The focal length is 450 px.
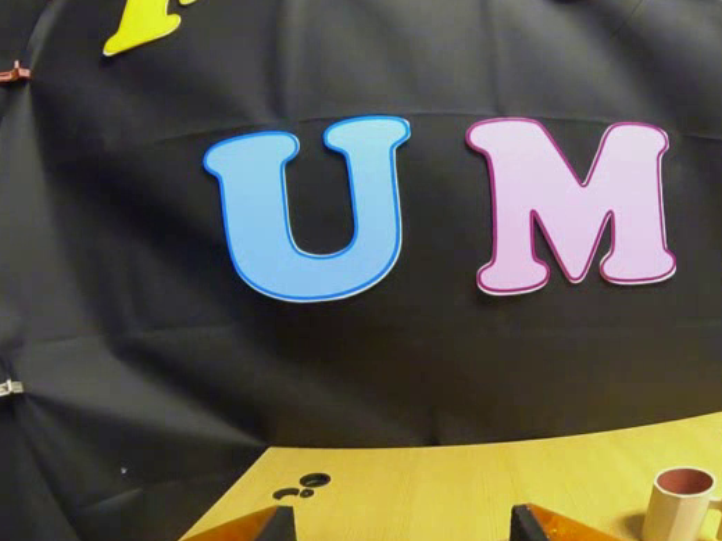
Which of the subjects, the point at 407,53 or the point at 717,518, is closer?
the point at 717,518

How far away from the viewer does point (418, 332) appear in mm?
704

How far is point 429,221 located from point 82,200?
0.648 m

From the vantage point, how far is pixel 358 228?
0.683 meters

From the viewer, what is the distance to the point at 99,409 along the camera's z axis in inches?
25.85

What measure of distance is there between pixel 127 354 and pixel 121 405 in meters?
0.106

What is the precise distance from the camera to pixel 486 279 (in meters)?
0.678

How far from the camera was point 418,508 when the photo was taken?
550 mm

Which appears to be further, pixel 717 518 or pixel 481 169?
pixel 481 169

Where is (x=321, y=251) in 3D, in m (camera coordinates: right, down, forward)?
(-0.062, -0.034, 0.691)

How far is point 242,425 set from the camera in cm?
77.1

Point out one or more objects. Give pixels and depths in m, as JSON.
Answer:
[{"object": "cup", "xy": [681, 508], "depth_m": 0.314}]

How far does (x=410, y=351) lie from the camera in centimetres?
71.4

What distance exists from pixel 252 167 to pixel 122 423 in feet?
1.819

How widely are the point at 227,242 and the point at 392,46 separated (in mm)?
461

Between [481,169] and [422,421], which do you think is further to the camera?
[422,421]

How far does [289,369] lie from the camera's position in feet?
2.458

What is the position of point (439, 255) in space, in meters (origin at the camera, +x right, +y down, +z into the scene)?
(0.121, -0.027, 0.683)
